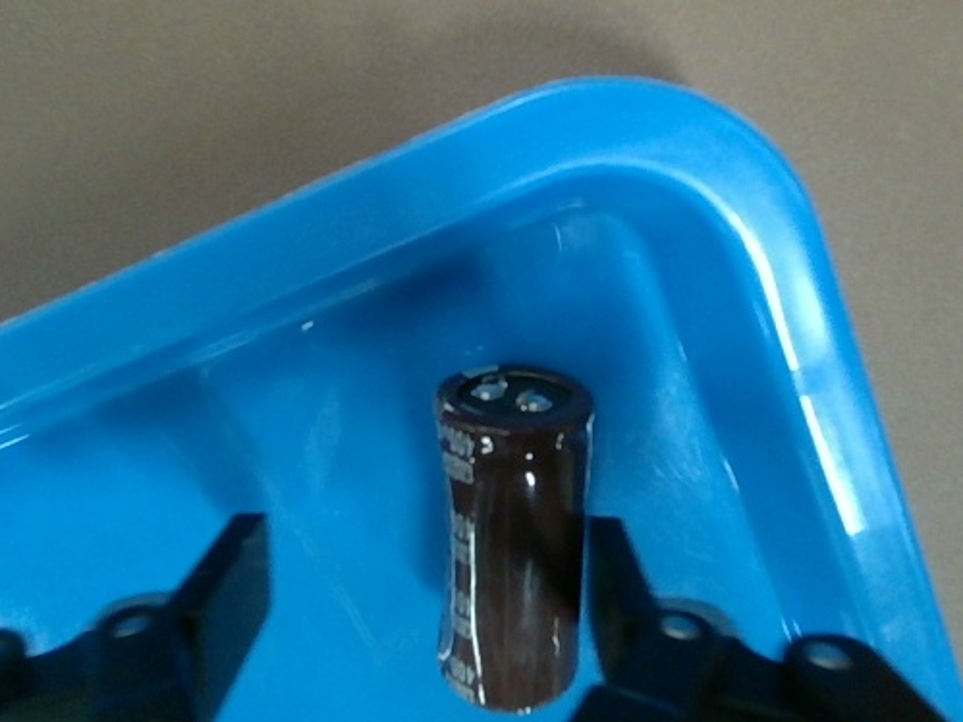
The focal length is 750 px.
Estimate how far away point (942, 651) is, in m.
0.13
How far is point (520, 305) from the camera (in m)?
0.15
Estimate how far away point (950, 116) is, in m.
0.14
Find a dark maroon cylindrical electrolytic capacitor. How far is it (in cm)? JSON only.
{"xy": [512, 423], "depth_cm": 13.0}
